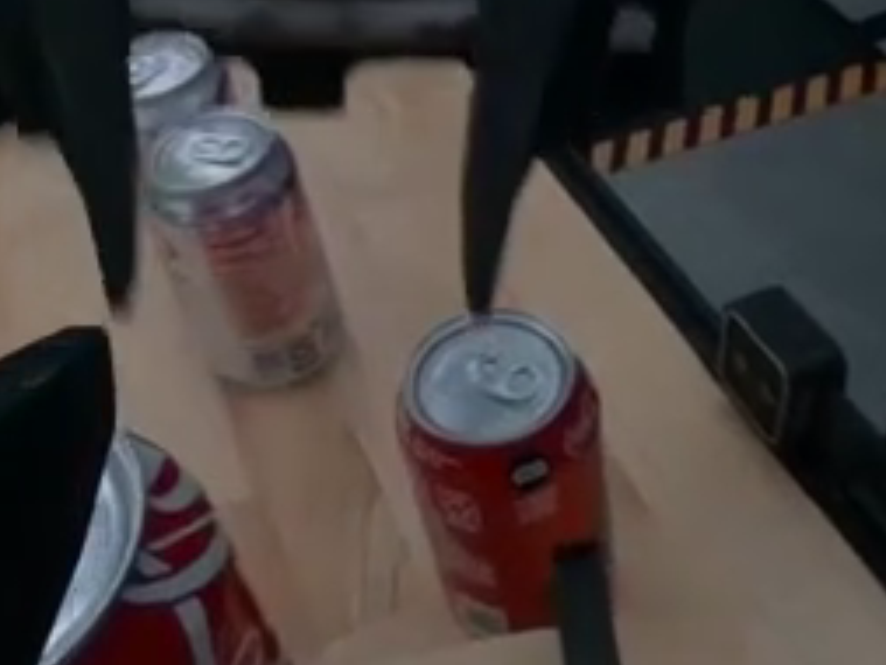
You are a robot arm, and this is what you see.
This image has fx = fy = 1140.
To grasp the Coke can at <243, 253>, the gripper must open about 2.5 inches.
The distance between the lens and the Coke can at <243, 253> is 18.6 inches.
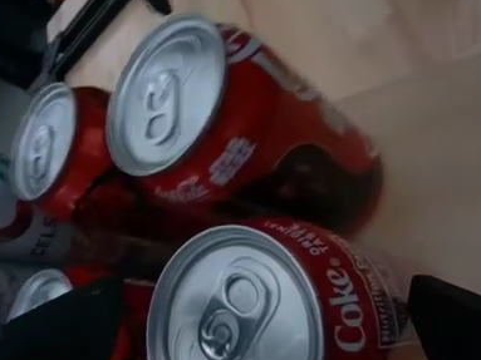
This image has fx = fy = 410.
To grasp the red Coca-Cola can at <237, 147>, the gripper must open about 2.1 inches.
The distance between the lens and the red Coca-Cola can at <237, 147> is 4.8 inches.
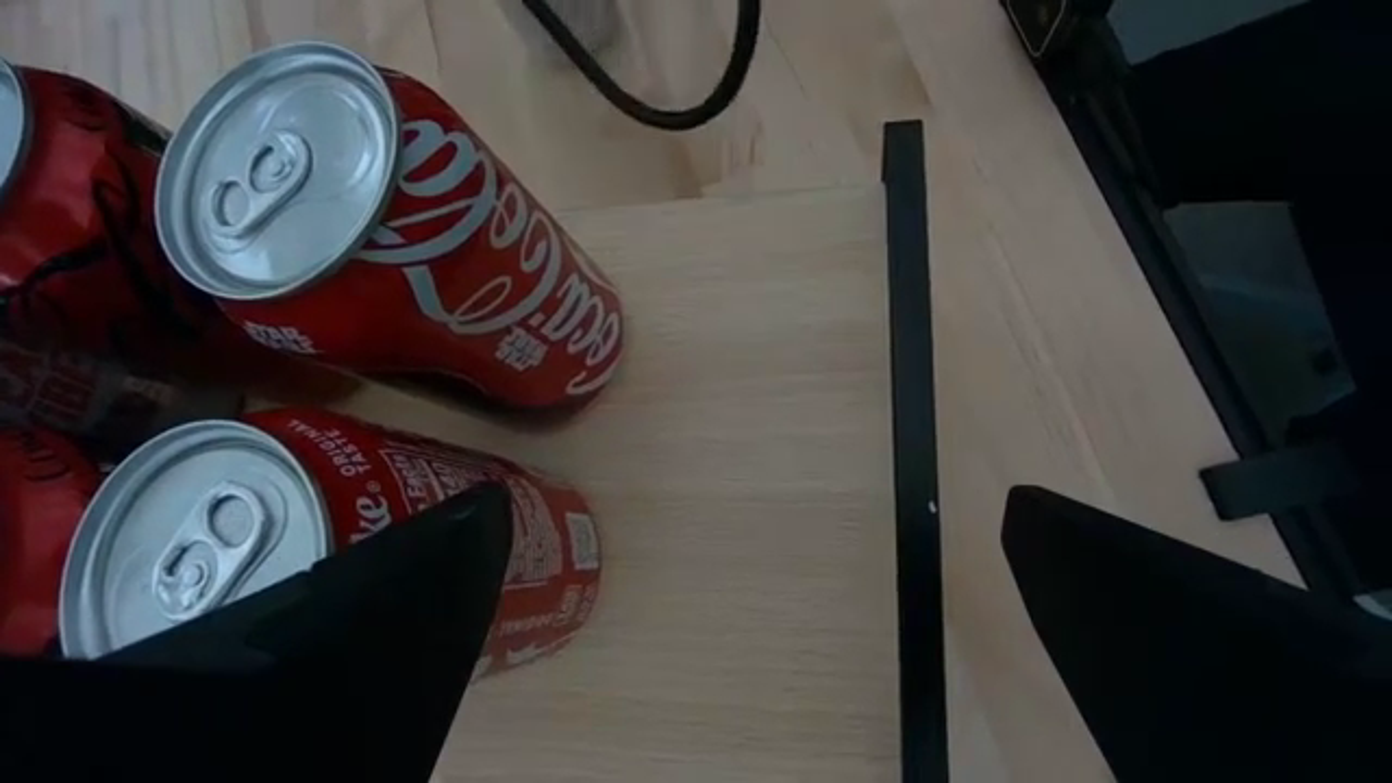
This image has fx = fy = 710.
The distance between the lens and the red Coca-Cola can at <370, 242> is 5.0 inches.
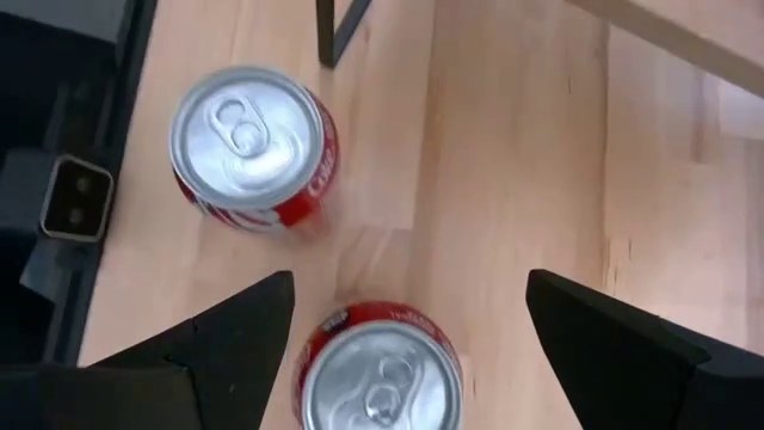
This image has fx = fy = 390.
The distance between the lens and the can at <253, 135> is 5.4 inches.
